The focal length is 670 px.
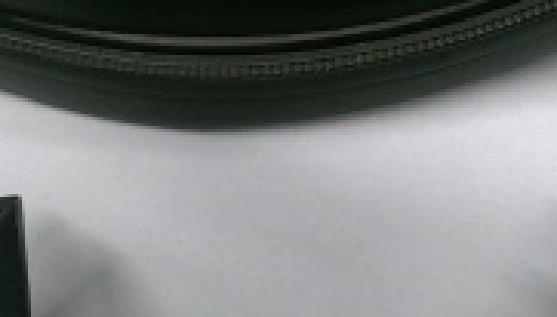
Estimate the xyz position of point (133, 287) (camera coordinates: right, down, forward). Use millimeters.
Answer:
(-24, 21, 108)

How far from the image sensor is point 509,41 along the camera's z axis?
0.11m

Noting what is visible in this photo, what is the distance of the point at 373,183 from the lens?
11.9 centimetres

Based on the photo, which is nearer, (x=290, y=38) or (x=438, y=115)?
(x=290, y=38)

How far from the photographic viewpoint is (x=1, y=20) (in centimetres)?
10.2

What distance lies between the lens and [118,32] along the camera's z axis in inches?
4.05

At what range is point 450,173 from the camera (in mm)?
120

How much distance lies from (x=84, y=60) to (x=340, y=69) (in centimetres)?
4.0

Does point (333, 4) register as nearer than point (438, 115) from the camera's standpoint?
Yes

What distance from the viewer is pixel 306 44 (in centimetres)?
10.6

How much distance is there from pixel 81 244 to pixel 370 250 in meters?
0.05

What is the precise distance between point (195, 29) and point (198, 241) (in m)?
0.04

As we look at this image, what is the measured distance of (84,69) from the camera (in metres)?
0.10

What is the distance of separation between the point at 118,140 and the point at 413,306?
0.06 m

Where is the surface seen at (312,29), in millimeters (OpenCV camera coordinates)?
(5, -20, 104)

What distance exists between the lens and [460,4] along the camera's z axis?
10.6 centimetres

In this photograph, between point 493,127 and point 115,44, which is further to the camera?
point 493,127

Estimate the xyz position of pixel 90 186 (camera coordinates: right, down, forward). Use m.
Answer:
(-0.033, 0.005, 0.116)

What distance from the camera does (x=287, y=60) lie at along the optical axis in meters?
0.11

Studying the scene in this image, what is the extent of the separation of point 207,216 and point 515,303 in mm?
53

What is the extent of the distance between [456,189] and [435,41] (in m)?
0.03
